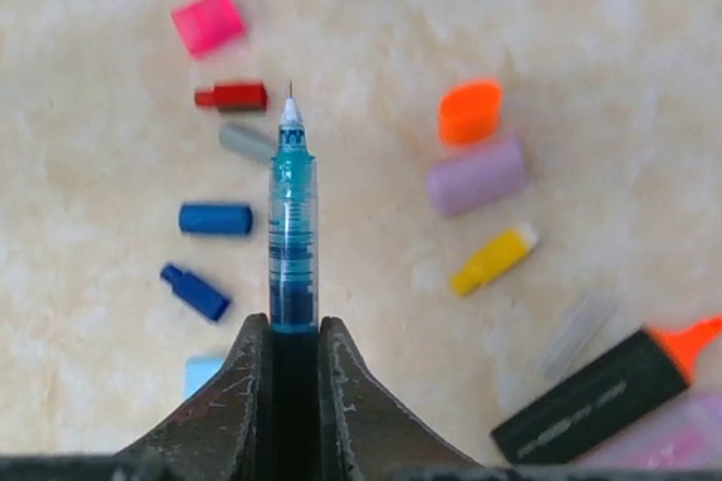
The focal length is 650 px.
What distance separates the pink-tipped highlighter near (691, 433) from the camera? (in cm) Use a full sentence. Relative to the camera, the pink-tipped highlighter near (691, 433) sits at a depth of 23.5 centimetres.
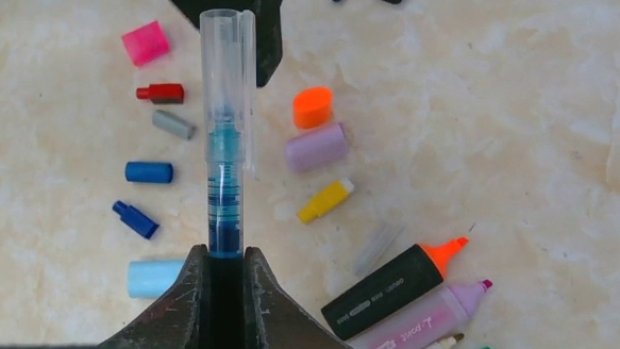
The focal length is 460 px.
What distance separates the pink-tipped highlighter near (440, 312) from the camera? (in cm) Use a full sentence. Relative to the camera, the pink-tipped highlighter near (440, 312) sits at a depth of 27.2 centimetres.
